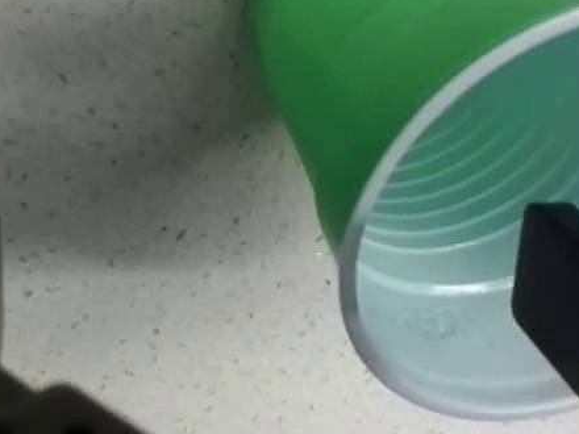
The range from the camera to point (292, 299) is 340mm.
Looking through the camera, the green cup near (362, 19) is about 202mm away.
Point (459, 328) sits 226mm from the camera.
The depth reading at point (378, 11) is 198mm.
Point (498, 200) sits 244mm from the camera.
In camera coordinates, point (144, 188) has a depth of 295mm.
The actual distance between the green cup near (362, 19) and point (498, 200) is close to 65mm.
